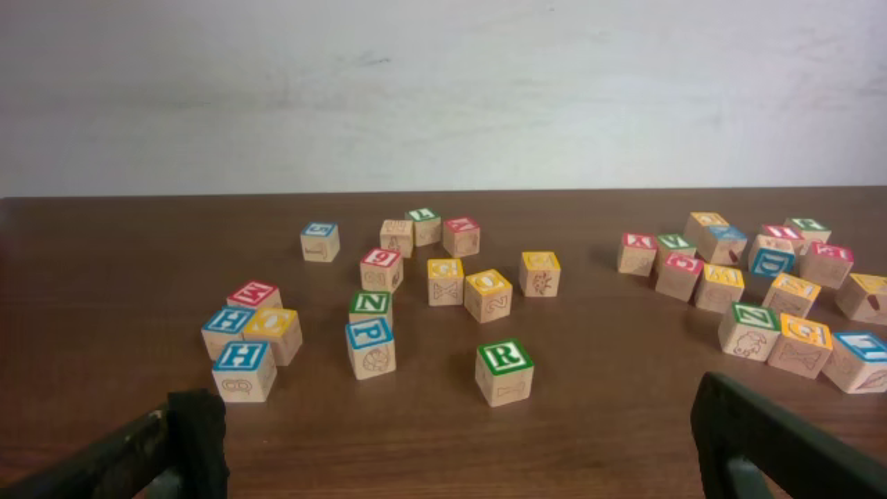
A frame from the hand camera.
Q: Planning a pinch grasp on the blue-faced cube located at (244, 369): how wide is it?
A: About 41 mm.
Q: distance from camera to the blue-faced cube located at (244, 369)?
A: About 293 mm.
